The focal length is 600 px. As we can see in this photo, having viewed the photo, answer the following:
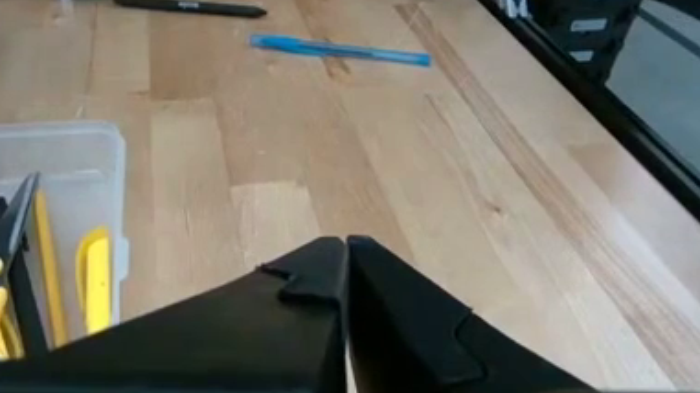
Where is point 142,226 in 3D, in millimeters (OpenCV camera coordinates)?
(-119, 17, 329)

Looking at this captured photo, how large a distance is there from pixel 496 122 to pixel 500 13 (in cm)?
18.8

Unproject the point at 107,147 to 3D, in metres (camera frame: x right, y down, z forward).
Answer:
(-0.144, -0.029, 0.336)

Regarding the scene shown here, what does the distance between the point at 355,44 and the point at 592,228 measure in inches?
9.59

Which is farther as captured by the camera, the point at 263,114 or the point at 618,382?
the point at 263,114

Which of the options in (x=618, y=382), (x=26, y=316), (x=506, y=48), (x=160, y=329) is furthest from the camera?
(x=506, y=48)

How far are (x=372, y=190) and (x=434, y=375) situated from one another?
0.314 m

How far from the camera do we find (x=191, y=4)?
0.520m

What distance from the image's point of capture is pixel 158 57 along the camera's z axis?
462mm

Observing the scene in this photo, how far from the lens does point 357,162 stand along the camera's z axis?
39.4 cm

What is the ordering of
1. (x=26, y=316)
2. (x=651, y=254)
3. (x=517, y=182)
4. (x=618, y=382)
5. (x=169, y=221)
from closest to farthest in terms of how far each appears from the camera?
(x=26, y=316) → (x=618, y=382) → (x=169, y=221) → (x=651, y=254) → (x=517, y=182)

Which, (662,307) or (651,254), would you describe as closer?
(662,307)

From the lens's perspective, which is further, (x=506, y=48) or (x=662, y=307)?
(x=506, y=48)

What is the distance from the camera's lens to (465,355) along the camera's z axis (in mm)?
68

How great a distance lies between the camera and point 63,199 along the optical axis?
1.085ft

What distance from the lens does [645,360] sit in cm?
31.1

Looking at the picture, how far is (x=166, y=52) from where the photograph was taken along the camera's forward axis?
0.470m

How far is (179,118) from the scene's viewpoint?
0.407 metres

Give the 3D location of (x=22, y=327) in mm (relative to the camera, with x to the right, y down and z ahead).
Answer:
(-153, 62, 264)

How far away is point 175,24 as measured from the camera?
505 millimetres

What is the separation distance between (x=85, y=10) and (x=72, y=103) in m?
0.152

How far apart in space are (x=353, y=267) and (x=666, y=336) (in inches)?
11.21

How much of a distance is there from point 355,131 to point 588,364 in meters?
0.203
